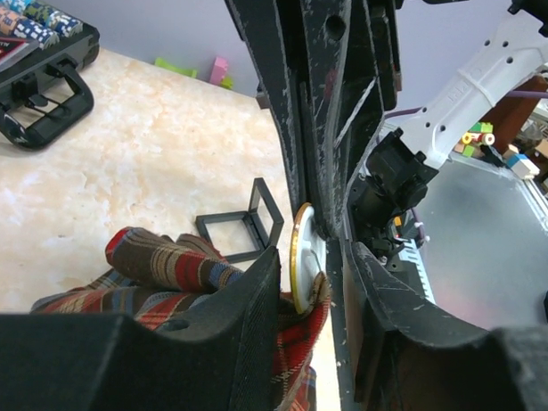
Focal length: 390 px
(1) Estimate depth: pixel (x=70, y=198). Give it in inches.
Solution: 17.7in.
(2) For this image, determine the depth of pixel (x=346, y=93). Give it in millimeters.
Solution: I'd say 176mm.
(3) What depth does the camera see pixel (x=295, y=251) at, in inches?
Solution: Its depth is about 5.3in.
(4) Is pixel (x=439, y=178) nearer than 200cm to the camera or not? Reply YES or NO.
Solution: YES
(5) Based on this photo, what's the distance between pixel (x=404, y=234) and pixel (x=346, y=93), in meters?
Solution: They're about 0.476m apart.
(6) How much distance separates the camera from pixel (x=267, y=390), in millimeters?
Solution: Pixel (x=267, y=390) sits about 105mm away.
